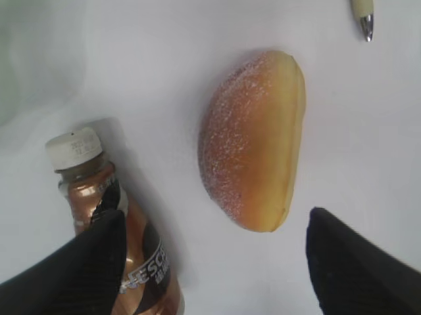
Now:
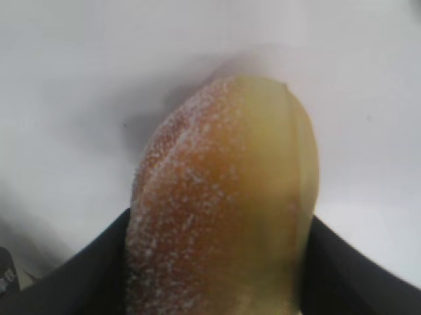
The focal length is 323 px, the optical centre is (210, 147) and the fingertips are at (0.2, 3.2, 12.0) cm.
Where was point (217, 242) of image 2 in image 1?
[260, 114]
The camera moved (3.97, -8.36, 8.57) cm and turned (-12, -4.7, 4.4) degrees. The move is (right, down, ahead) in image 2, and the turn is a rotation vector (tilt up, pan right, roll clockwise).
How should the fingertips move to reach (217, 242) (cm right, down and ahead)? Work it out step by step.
Match in image 1: (260, 114)
Lens distortion: small
Corrected for the turn = (260, 114) rotated by (12, 4.7, -4.4) degrees = (285, 37)
Disparity in y = 37 - 242 = -205 px
Pixels from centre = 37 - 147 = -110 px
Depth = (focal length × move down - pixels from centre × move ahead) / disparity = (323 × (-8.36) - (-110) × 8.57) / (-205) = (-2700.28 - (-942.7)) / (-205) = -1757.58 / (-205) = 8.6 cm
Right of the camera = (x - centre x) × depth / focal length = (217 - 210) × 8.6 / 323 = 0.2 cm
Down from the camera = (y - centre y) × depth / focal length = (242 - 147) × 8.6 / 323 = 2.5 cm
From the fingertips = (right, down, depth) - fingertips = (0.2, 2.5, 8.6) - (0.2, 3.2, 12.0) = (0.0, -0.7, -3.4) cm
Between the fingers? no
